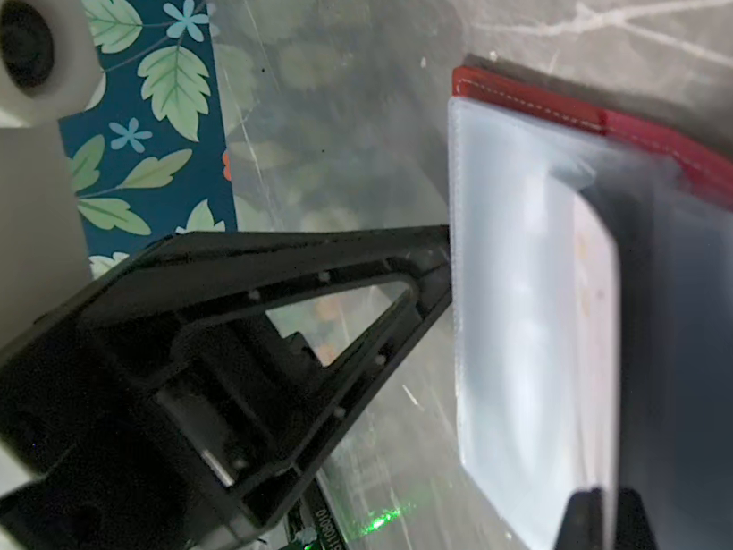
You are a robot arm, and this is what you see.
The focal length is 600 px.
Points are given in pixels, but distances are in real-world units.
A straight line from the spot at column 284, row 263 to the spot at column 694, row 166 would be 4 in long.
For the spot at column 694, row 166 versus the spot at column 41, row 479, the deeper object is the spot at column 41, row 479.
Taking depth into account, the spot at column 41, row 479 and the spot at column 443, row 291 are 3 in apart.
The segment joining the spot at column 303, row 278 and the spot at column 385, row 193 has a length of 3 in.
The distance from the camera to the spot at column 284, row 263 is 6 in.
